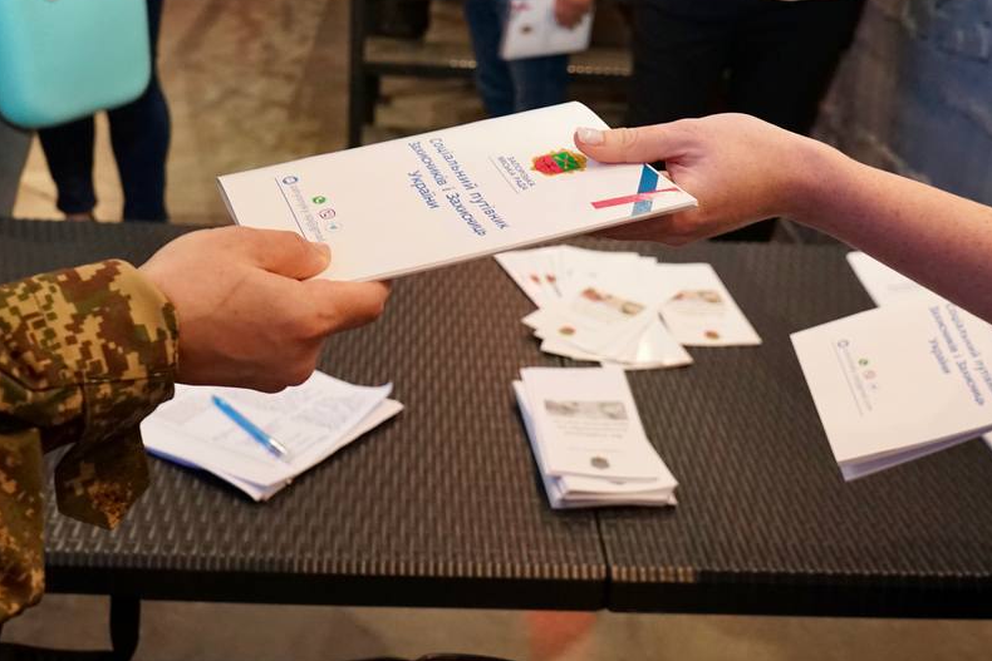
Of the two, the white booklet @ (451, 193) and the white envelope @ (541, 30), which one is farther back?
That's the white envelope.

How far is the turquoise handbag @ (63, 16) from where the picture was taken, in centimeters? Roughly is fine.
About 197 centimeters from the camera.

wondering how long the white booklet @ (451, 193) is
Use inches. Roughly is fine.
It's about 13 inches long.

